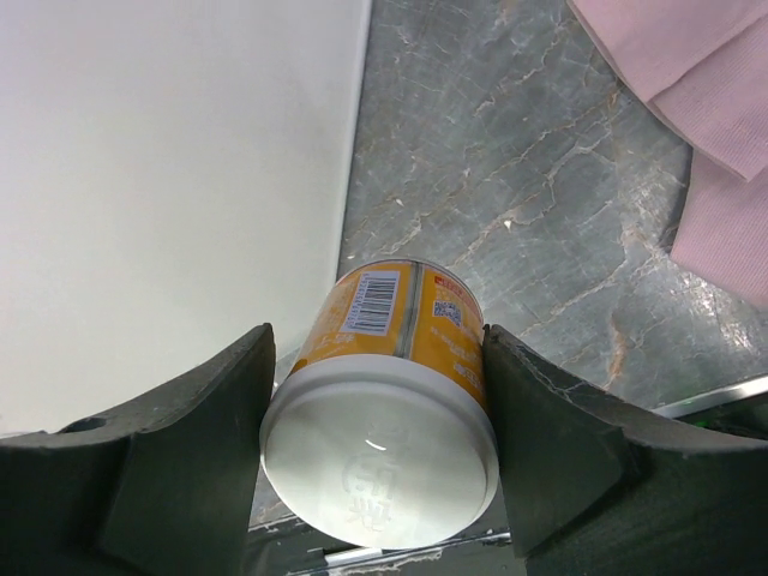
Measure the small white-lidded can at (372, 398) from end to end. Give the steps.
Actual size ~ 9.0 cm
Edges: (358, 267), (389, 549)
Size in the image = sqrt((389 - 358)**2 + (549 - 267)**2) = 284 px
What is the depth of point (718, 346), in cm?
28.2
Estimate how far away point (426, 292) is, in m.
0.150
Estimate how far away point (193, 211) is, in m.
0.217
